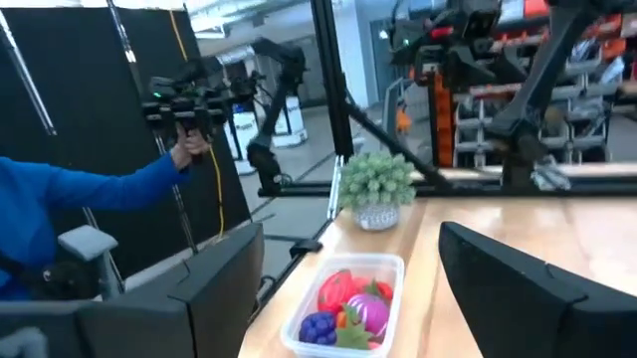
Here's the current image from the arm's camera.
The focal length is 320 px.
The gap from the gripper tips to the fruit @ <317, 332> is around 279 millimetres.
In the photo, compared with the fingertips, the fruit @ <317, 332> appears lower.
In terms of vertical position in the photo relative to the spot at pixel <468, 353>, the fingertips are further up.
